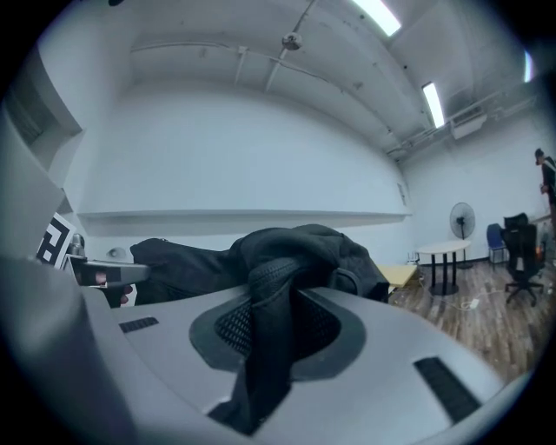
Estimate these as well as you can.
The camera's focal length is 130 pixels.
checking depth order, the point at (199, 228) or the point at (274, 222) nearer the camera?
The point at (199, 228).
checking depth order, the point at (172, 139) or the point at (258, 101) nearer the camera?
The point at (172, 139).
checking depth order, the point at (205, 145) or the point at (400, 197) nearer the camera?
The point at (205, 145).
